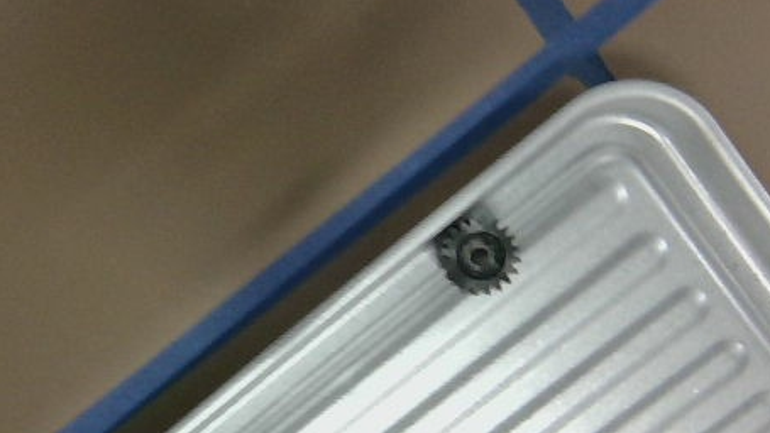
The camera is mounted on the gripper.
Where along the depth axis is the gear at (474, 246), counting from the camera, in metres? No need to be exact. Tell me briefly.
Along the camera's viewing axis, the gear at (474, 246) is 0.21 metres out.
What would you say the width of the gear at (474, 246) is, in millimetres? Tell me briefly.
The gear at (474, 246) has a width of 20 millimetres.
